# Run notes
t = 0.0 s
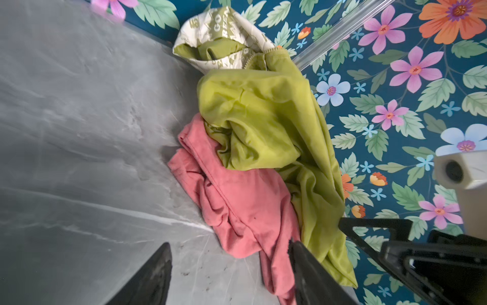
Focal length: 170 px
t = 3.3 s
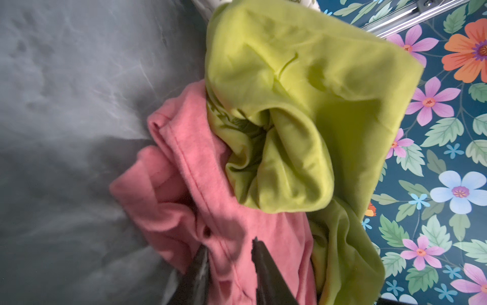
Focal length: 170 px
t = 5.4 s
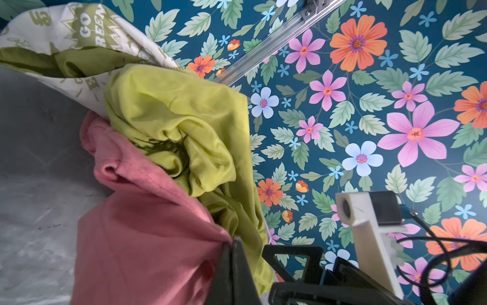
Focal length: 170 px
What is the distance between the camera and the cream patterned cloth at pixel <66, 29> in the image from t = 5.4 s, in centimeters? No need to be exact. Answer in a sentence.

From where the picture was taken, the cream patterned cloth at pixel <66, 29> in the image from t = 5.4 s is about 16 centimeters away.

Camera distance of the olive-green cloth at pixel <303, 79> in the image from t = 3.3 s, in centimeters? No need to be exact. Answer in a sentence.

The z-distance from the camera to the olive-green cloth at pixel <303, 79> in the image from t = 3.3 s is 11 centimeters.

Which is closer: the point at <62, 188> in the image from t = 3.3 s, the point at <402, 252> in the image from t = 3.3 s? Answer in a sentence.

When the point at <62, 188> in the image from t = 3.3 s and the point at <402, 252> in the image from t = 3.3 s are compared by distance to the camera, the closer is the point at <62, 188> in the image from t = 3.3 s.

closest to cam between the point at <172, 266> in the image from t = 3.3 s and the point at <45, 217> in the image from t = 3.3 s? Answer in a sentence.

From the camera's viewpoint, the closer of the point at <172, 266> in the image from t = 3.3 s and the point at <45, 217> in the image from t = 3.3 s is the point at <45, 217> in the image from t = 3.3 s.

